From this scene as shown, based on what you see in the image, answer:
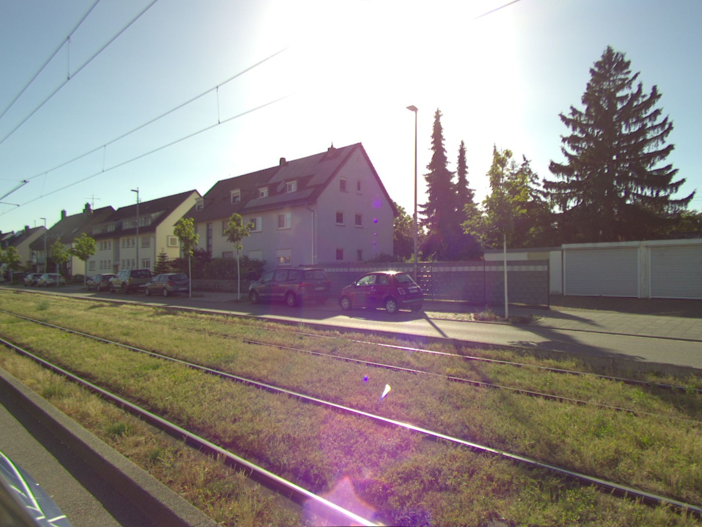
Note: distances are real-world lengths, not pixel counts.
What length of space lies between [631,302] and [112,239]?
61.0m

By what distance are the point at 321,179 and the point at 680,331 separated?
27.5 metres

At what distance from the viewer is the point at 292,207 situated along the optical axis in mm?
33944

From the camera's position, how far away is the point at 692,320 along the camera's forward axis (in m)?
12.8

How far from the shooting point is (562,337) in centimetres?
1004

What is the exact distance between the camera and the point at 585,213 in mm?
32782

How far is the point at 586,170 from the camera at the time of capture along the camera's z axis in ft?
115

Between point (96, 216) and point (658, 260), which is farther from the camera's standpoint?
point (96, 216)

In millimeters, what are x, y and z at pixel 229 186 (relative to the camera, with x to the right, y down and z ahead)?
(-13299, -8229, 48715)

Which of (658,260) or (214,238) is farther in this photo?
(214,238)

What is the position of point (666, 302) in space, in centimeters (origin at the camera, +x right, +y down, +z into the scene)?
(1207, 144, 1629)

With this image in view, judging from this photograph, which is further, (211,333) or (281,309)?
(281,309)

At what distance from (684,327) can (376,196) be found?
1131 inches

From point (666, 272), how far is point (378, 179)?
81.7 ft

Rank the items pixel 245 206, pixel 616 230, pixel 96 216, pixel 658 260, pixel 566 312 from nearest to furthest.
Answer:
1. pixel 566 312
2. pixel 658 260
3. pixel 616 230
4. pixel 245 206
5. pixel 96 216

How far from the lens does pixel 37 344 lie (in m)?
9.78

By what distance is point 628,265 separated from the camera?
17.6 meters

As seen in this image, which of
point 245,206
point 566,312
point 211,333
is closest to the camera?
point 211,333

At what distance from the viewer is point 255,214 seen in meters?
37.7

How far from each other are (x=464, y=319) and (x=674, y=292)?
9115mm

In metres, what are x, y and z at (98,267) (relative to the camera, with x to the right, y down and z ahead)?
(-36.43, 0.55, 64.82)

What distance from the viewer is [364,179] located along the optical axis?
37249 millimetres

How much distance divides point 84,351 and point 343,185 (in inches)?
1122
